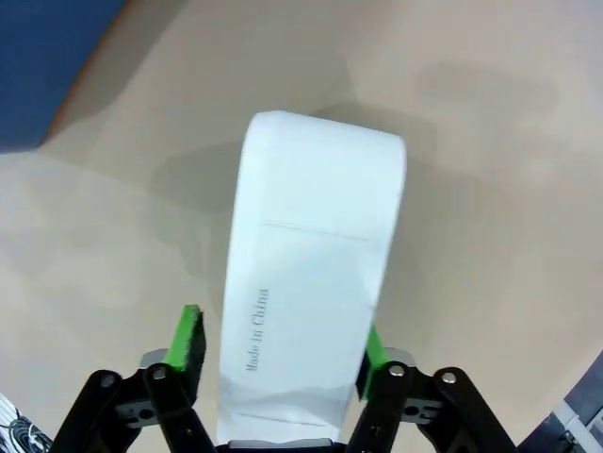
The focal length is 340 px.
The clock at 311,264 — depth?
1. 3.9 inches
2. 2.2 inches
1
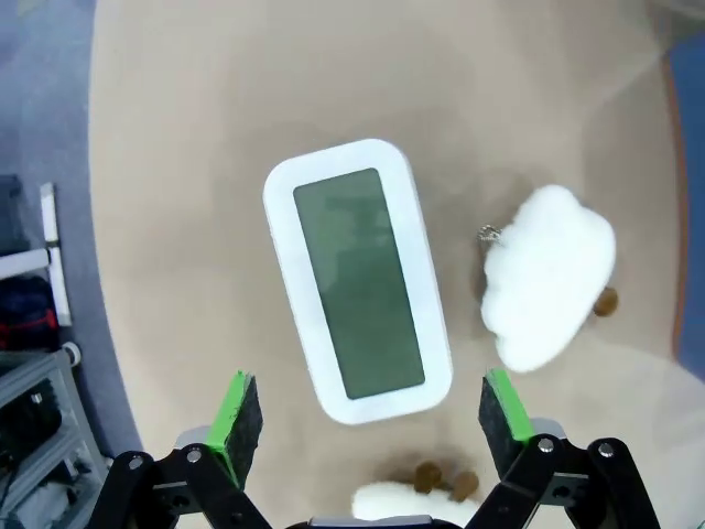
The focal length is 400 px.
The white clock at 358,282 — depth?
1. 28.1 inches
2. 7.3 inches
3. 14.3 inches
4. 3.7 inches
2
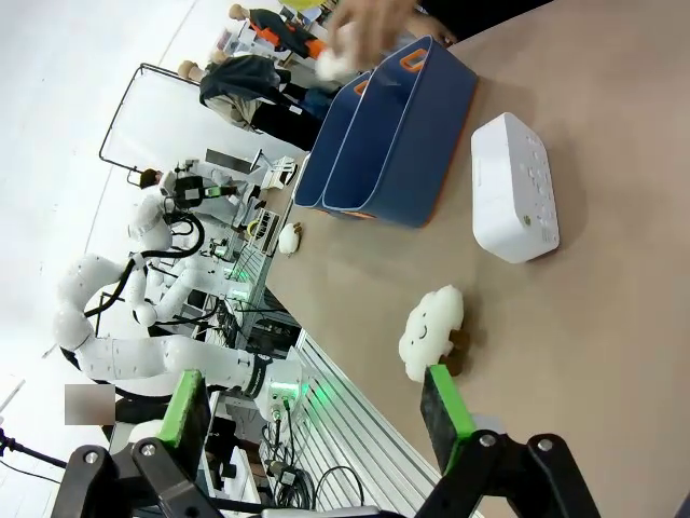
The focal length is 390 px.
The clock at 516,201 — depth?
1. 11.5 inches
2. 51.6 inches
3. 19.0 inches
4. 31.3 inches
1
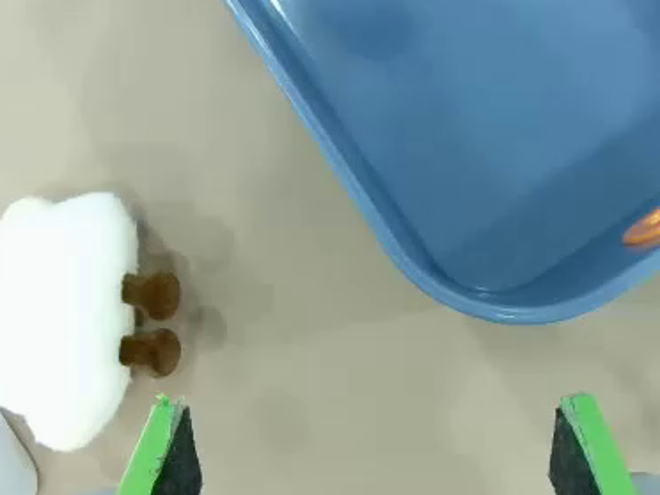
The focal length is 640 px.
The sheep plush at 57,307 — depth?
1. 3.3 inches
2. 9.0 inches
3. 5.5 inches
2
